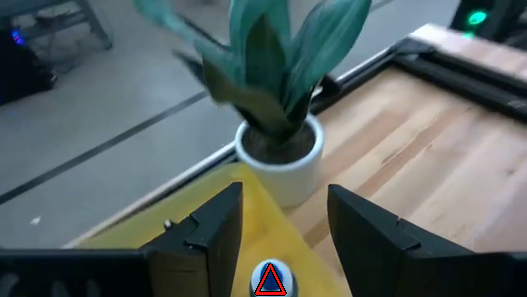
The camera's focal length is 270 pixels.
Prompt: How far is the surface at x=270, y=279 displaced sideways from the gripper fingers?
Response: Left: 0.3 inches

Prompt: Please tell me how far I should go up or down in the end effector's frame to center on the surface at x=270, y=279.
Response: Down: 3.1 inches

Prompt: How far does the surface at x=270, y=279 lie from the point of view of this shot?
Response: 6.6 inches

